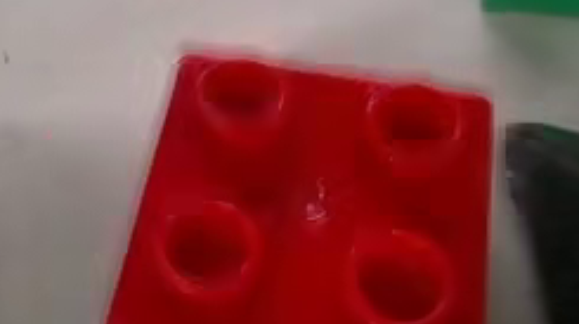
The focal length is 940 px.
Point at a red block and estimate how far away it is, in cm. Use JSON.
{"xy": [308, 258], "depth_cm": 8.1}
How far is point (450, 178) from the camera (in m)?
0.083
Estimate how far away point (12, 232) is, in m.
0.103
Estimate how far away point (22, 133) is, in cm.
11.0
